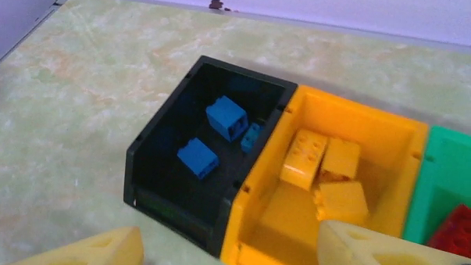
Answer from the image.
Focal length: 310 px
Q1. If you subtract the horizontal image position of the blue brick at 201,160 from that of the orange lego at 307,149, measured from the left edge, is the result positive?
1) yes
2) no
A1. 1)

Q2. Which is nearer the left edge of the frame, the blue brick at 201,160 or the orange lego at 307,149?
1) the orange lego
2) the blue brick
A2. 2)

